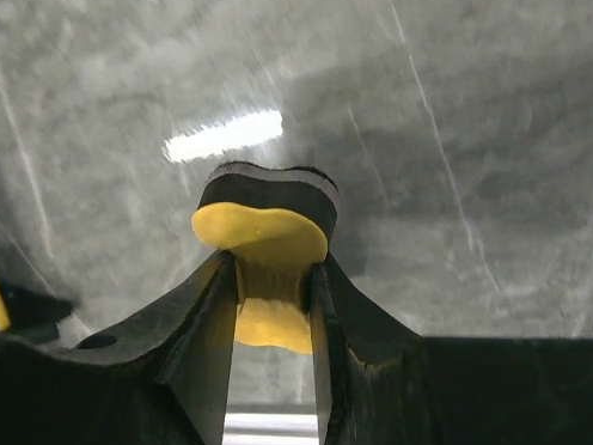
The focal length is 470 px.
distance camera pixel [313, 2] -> It's about 13.3 cm away.
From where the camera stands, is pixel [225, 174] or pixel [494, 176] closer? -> Pixel [225, 174] is closest.
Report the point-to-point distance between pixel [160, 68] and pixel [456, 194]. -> 10.8 cm
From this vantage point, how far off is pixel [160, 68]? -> The depth is 15.8 cm.
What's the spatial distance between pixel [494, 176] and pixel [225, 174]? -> It's about 8.4 cm.
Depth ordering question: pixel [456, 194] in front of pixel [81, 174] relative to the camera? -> yes
